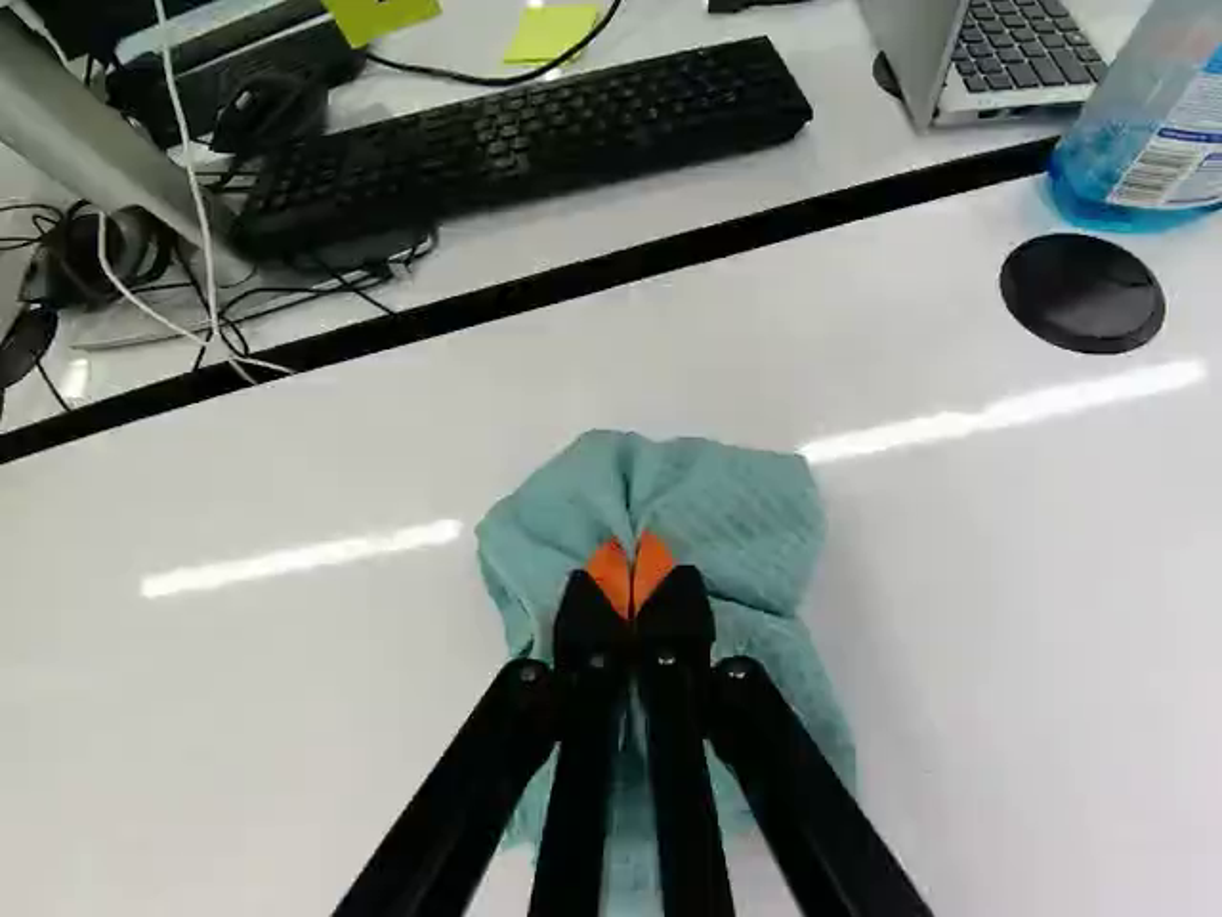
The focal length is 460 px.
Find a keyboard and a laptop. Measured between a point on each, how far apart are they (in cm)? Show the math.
Keyboard: at (533, 144), depth ~ 33.7 cm
Laptop: at (1001, 58), depth ~ 31.0 cm
Offset in the image plane ~ 34.0 cm
Depth offset = 33.7 - 31.0 = 2.7 cm
Distance = sqrt(offset in the image plane**2 + depth offset**2) = sqrt(34.0**2 + 2.7**2) = 34.1 cm
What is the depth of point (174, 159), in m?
0.429
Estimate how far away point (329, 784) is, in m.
0.237
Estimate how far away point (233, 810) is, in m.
0.238
